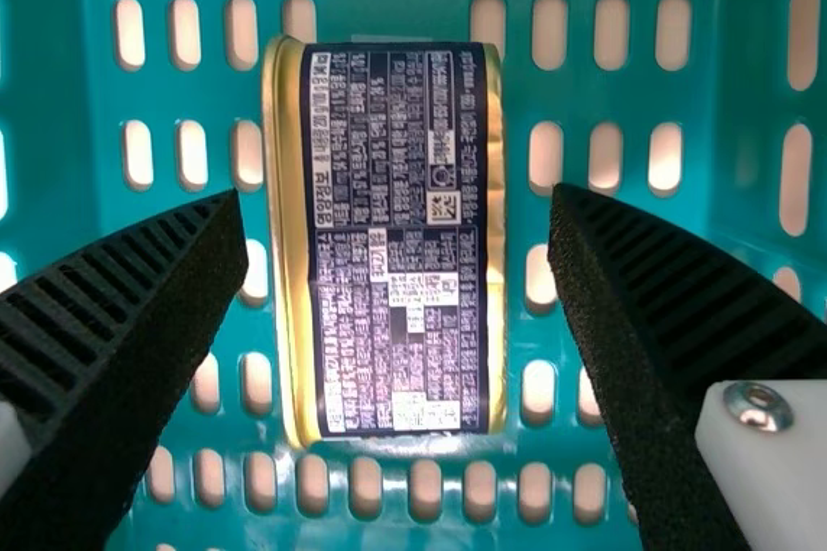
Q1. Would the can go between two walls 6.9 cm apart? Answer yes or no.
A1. yes

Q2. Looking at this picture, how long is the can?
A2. approximately 8.9 cm

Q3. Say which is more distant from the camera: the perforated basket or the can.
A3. the perforated basket

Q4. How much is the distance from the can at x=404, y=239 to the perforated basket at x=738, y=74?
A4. approximately 10.9 cm

